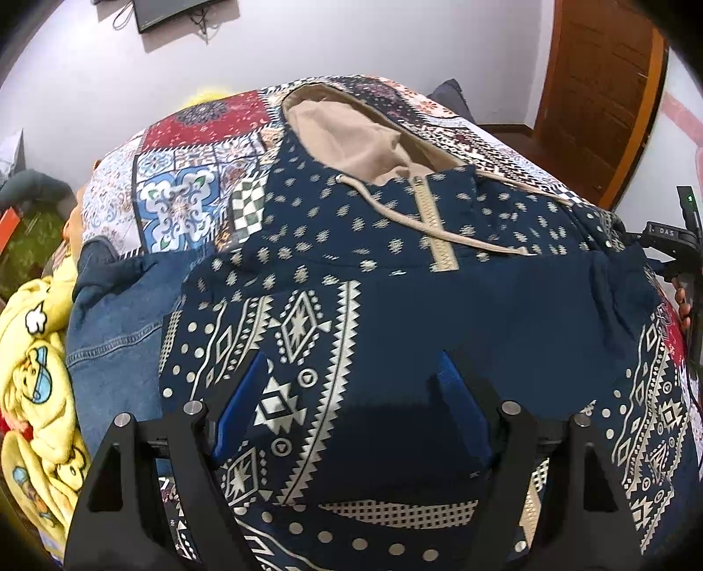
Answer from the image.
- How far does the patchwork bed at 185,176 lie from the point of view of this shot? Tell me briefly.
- Depth: 30.2 centimetres.
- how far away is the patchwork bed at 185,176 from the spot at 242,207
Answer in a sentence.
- The distance is about 12.6 centimetres.
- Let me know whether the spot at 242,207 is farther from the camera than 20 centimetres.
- yes
